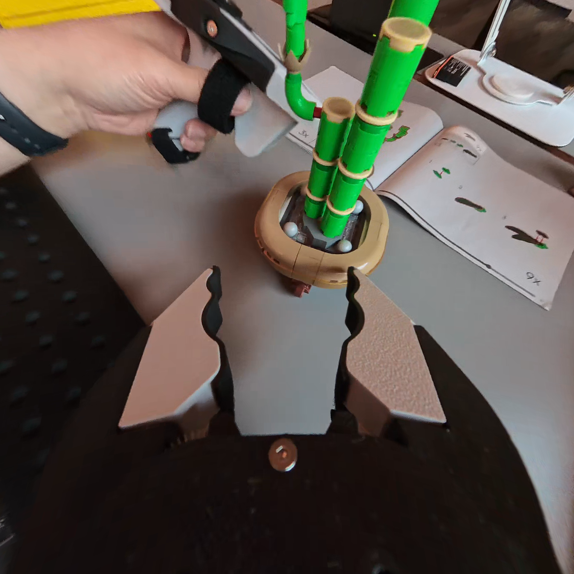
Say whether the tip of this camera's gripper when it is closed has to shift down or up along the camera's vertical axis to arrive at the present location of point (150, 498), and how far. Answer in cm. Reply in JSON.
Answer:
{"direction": "down", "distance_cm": 5.2}

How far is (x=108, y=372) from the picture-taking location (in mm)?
72

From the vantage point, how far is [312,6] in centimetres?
46.9

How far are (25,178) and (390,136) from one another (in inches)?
14.94

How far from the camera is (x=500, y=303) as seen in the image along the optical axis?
0.215 metres

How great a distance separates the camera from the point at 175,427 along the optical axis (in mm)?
61

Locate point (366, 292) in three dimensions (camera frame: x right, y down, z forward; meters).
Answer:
(0.035, 0.003, 0.107)

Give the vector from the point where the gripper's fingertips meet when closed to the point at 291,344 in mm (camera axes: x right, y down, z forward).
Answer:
(5, 58, 33)

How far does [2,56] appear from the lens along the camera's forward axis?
0.462ft

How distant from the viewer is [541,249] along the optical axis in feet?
0.803

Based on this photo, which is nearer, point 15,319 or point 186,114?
point 15,319

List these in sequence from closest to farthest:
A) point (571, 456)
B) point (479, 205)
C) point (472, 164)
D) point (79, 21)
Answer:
point (79, 21), point (571, 456), point (479, 205), point (472, 164)

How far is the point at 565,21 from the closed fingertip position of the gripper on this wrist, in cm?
466.7

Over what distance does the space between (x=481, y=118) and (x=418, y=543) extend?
48.3 cm

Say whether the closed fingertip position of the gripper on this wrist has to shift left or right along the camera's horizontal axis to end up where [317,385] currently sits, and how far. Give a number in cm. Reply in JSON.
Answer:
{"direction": "right", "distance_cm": 2.4}

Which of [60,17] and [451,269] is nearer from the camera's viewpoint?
[451,269]

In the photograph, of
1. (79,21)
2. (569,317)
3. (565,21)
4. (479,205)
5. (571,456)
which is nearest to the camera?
(79,21)

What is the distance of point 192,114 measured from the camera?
0.189 metres

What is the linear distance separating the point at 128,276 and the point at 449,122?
0.436 meters

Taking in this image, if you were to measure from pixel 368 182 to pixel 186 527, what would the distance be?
289 mm

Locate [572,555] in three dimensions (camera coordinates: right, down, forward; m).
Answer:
(0.170, 0.160, 0.144)

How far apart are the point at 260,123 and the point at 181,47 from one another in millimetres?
71

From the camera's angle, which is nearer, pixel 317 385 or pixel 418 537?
pixel 418 537

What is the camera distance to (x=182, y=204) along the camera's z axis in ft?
0.780

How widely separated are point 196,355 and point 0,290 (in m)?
0.193

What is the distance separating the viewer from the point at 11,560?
0.120 meters

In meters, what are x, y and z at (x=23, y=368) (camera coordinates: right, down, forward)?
(-0.162, 0.050, 0.148)
